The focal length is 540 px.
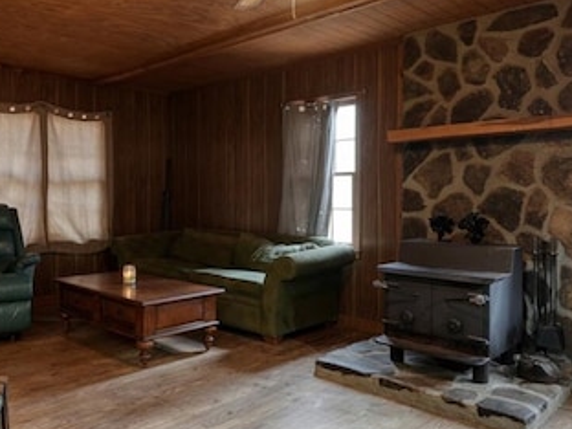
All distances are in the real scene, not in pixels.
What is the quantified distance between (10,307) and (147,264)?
151 cm

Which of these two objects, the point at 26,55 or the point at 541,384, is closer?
the point at 541,384

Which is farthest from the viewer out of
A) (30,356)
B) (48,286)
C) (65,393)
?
(48,286)

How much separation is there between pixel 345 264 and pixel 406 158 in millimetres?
990

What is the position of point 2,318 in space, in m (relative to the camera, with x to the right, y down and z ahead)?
(-2.14, 0.79, 3.74)

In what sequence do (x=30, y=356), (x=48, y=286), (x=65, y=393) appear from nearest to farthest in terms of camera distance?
1. (x=65, y=393)
2. (x=30, y=356)
3. (x=48, y=286)

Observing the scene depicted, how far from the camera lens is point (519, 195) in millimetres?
3989

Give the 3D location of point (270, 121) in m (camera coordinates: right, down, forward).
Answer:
(-0.19, -0.93, 5.39)

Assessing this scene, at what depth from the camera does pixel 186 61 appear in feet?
15.8

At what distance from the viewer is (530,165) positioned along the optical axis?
395 cm

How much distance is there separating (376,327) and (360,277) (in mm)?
421

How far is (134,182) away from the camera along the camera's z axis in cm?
597

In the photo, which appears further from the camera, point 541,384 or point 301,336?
point 301,336

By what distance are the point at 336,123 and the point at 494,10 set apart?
1.48 meters

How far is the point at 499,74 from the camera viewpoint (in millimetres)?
4057

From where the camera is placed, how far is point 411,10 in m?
3.86

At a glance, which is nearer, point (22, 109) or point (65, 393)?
point (65, 393)

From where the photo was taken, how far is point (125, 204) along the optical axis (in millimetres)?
5891

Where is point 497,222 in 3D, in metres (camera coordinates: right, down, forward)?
(1.40, 0.05, 4.07)

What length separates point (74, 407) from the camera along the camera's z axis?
2777 mm

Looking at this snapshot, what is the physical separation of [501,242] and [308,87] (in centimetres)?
212

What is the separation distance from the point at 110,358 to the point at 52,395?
2.30 feet

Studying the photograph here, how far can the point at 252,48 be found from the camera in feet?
14.9
